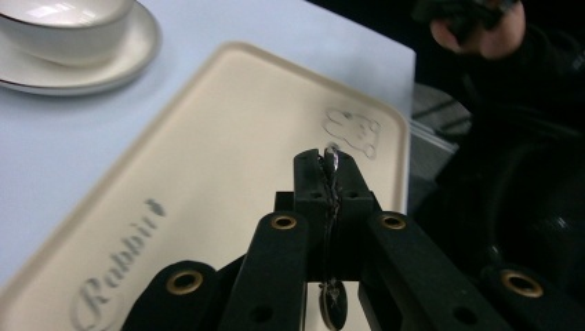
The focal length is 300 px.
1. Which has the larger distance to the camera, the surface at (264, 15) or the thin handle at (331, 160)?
The farther one is the surface at (264, 15).
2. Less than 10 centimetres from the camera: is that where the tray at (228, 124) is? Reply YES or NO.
NO
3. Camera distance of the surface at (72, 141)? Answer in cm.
Depth: 26.8 centimetres.
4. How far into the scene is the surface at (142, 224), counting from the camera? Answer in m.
Roughly 0.242 metres from the viewpoint.
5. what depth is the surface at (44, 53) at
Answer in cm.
26.0 centimetres, roughly.
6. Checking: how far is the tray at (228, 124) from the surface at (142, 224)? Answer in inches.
roughly 5.3 inches
